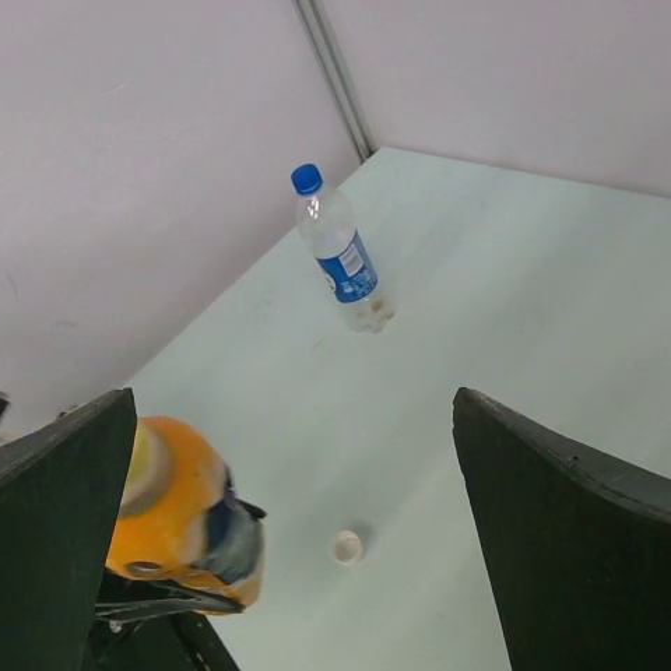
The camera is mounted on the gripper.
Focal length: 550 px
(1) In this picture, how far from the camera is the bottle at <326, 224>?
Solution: Roughly 0.60 m.
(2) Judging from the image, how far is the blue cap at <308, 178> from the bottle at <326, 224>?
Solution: Roughly 0.06 m.
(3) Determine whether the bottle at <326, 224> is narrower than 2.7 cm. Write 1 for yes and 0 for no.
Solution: 0
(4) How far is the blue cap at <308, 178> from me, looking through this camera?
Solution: Roughly 0.57 m.
